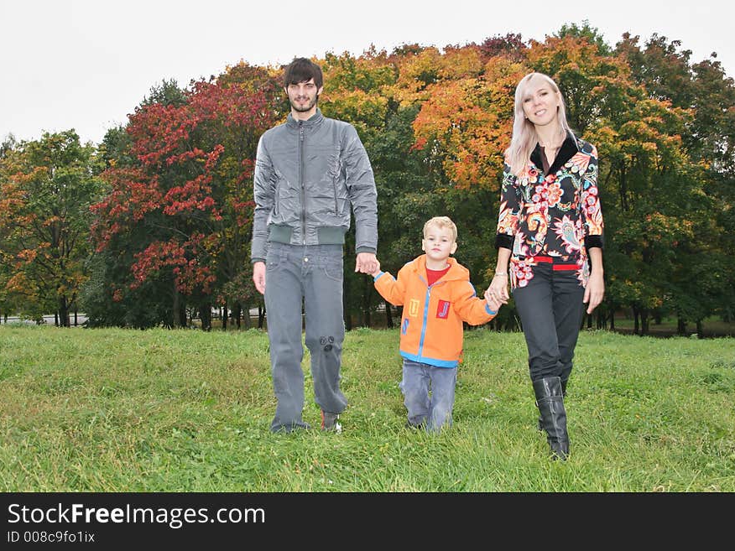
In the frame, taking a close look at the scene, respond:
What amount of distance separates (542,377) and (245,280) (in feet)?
61.5

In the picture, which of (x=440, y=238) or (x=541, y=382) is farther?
(x=440, y=238)

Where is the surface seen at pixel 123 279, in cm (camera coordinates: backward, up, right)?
(-2666, -19, -1073)

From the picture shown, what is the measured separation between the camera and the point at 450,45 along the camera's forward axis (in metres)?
28.6

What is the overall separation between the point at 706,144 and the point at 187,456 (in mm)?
30451

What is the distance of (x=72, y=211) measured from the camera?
33063 millimetres

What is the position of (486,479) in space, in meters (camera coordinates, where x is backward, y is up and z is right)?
(-3.72, -1.25, 0.73)

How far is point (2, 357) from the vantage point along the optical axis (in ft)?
30.2

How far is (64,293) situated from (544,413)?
32460mm

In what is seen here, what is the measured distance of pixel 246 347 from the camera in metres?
11.0

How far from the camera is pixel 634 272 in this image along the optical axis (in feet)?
78.6

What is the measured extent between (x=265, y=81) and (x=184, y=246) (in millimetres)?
7768

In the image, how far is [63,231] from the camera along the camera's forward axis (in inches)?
1318

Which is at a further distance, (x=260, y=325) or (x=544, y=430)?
(x=260, y=325)

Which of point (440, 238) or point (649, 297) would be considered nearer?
point (440, 238)

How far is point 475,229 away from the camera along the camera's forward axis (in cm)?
2478

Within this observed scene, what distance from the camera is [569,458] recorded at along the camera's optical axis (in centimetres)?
404

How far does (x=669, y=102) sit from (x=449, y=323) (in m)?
24.5

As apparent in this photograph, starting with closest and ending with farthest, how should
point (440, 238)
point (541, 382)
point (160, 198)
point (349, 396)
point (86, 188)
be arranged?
point (541, 382)
point (440, 238)
point (349, 396)
point (160, 198)
point (86, 188)

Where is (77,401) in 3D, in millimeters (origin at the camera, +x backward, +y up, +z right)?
(-6445, -1340, -3087)

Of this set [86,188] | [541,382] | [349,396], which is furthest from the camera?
[86,188]

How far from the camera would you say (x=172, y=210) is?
2166 cm
